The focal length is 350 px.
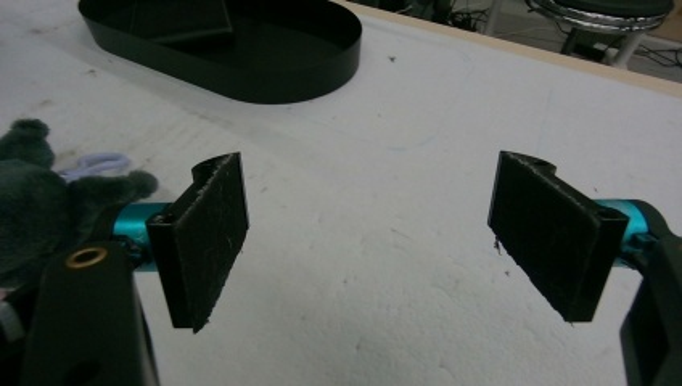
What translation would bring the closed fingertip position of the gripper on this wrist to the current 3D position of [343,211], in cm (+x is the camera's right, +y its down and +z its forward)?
(-0.7, 0.5, 9.7)

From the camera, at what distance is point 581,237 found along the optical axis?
0.074 metres

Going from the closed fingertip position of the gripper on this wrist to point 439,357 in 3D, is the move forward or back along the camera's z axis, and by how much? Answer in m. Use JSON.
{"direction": "forward", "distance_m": 0.043}

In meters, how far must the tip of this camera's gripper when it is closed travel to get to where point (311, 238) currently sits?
0.090

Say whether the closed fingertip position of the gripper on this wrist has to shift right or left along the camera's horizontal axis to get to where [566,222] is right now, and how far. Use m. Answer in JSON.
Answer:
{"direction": "right", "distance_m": 0.042}

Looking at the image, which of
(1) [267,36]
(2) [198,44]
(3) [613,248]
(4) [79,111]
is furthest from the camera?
(1) [267,36]

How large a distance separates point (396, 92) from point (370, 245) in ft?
0.512

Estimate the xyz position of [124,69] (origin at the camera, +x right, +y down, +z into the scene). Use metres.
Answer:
(-0.193, -0.110, 0.310)

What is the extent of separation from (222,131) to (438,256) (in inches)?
6.86

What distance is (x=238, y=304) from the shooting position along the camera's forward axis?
16.9 centimetres

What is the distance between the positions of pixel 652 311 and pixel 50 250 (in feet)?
0.700

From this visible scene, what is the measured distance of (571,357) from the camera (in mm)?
157

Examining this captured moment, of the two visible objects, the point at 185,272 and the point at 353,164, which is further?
the point at 353,164

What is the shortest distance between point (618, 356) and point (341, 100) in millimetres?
234

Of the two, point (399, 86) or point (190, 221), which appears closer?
point (190, 221)

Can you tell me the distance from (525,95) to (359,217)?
0.655 feet

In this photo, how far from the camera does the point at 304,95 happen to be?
28.0cm

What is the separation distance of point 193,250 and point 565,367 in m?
0.166

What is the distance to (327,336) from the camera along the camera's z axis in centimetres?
16.0

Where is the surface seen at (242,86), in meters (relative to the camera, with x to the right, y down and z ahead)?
(-0.077, -0.083, 0.272)

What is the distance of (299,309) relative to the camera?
169mm

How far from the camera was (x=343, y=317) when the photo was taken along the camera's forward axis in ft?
0.547

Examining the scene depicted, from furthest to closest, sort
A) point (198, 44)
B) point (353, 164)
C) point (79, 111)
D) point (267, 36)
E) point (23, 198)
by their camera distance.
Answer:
point (267, 36) > point (198, 44) > point (79, 111) > point (353, 164) > point (23, 198)

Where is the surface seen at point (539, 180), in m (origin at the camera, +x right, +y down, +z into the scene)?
(0.050, -0.003, 0.088)

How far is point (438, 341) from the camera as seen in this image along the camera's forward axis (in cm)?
16.0

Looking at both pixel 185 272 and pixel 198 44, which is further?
pixel 198 44

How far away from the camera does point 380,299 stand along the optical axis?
0.173 metres
